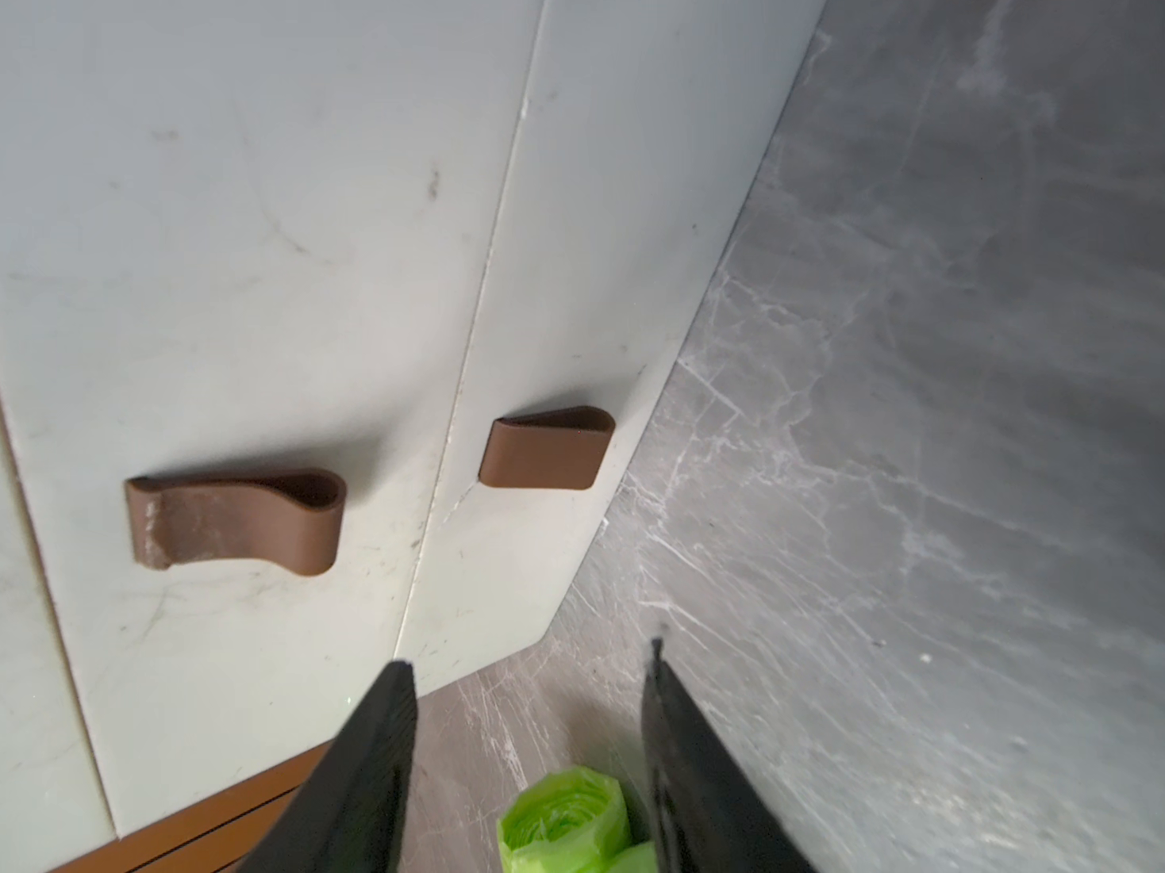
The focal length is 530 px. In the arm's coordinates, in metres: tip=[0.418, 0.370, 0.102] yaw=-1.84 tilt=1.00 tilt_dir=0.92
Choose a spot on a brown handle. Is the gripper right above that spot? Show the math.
Brown handle: pixel (547, 448)
Going straight down, the gripper lands at: (791, 566)
Error right in the picture ~ -0.044 m
Error up in the picture ~ 0.027 m
Picture right, in the arm's axes = (cos(yaw), sin(yaw)) = (cos(-1.84), sin(-1.84)) = (-0.266, -0.964)
Picture up, in the arm's axes = (-sin(yaw), cos(yaw)) = (0.964, -0.266)
Move = error right * picture right + error up * picture up = -0.044 * (-0.266, -0.964) + 0.027 * (0.964, -0.266) = (0.038, 0.035) m
Goal = tip + move = (0.418, 0.370) + (0.038, 0.035) = (0.456, 0.405) m
Length of the move = sqrt(0.038**2 + 0.035**2) = 0.052 m
Lined up (within 0.02 m)? 0.052 >= 0.02, so no
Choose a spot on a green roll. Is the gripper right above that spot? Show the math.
Green roll: pixel (563, 831)
Going straight down, the gripper lands at: (791, 566)
Error right in the picture ~ -0.060 m
Error up in the picture ~ -0.111 m
Picture right, in the arm's axes = (cos(yaw), sin(yaw)) = (cos(-1.84), sin(-1.84)) = (-0.266, -0.964)
Picture up, in the arm's axes = (-sin(yaw), cos(yaw)) = (0.964, -0.266)
Move = error right * picture right + error up * picture up = -0.060 * (-0.266, -0.964) + (-0.111) * (0.964, -0.266) = (-0.091, 0.087) m
Goal = tip + move = (0.418, 0.370) + (-0.091, 0.087) = (0.327, 0.457) m
Length of the move = sqrt((-0.091)**2 + 0.087**2) = 0.126 m
Lined up (within 0.02 m)? 0.126 >= 0.02, so no
